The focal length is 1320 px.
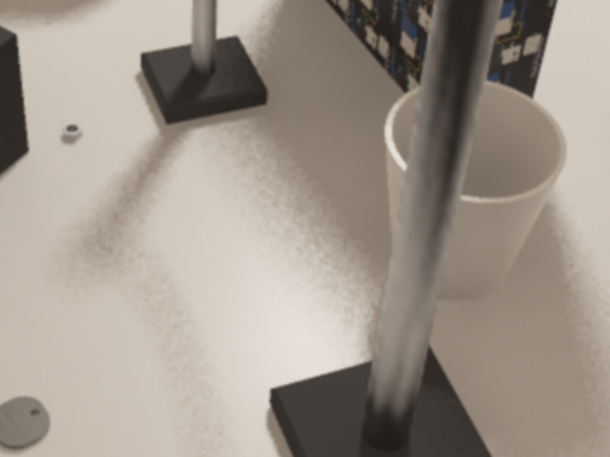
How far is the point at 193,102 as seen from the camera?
0.756m

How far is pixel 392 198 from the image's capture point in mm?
660

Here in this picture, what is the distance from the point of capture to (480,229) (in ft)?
2.076

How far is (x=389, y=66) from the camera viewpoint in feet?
2.633

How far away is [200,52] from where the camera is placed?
758 mm

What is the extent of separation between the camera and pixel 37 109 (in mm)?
764

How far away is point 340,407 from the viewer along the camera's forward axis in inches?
24.30

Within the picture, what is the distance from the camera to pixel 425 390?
627mm

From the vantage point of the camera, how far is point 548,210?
0.736m
